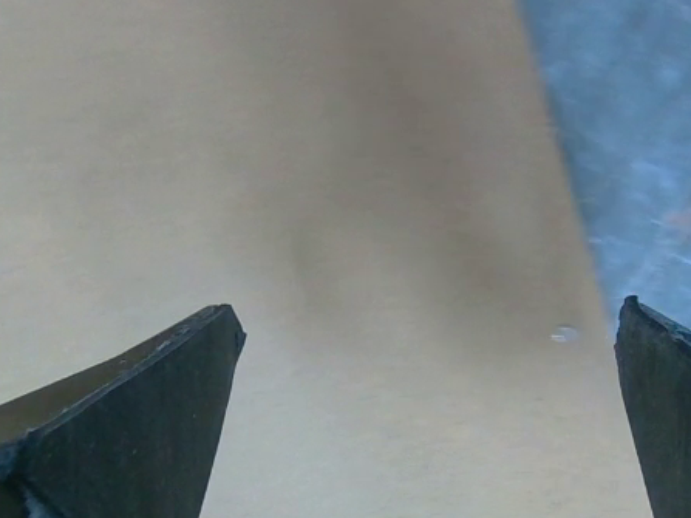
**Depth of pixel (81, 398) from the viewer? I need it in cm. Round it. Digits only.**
10

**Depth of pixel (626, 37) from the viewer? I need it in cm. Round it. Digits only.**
17

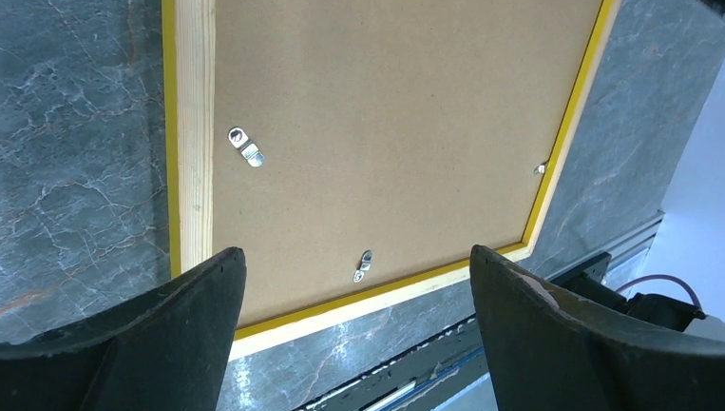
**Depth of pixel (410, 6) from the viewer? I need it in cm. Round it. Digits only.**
23

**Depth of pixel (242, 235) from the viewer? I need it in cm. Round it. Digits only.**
22

